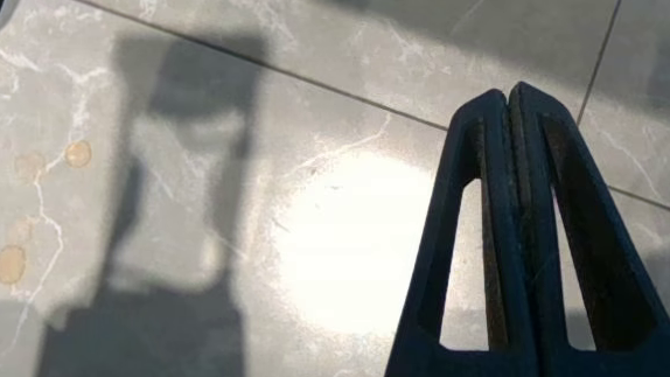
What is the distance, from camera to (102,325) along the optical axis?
695mm

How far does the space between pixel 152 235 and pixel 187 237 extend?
32mm

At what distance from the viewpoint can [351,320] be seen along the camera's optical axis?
0.655 meters

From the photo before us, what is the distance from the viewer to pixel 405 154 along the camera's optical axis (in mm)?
662

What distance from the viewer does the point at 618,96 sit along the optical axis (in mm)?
631

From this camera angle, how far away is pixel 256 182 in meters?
0.684

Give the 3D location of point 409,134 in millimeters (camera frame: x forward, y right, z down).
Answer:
(663, 67, -47)

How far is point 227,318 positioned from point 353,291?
112 millimetres

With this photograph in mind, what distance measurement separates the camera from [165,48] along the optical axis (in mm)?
713

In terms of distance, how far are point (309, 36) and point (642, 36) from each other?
303 millimetres

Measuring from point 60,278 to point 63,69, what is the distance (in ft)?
0.627

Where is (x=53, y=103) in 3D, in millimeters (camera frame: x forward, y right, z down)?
(726, -255, -79)

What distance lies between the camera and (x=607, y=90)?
2.077 feet

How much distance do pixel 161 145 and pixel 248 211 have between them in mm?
102

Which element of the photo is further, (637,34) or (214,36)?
(214,36)

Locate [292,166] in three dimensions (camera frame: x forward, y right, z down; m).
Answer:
(0.680, -0.036, -0.019)

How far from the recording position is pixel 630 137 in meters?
0.624

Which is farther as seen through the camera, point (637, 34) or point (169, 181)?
point (169, 181)

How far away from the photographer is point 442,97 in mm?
648

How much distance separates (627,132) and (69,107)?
507 mm
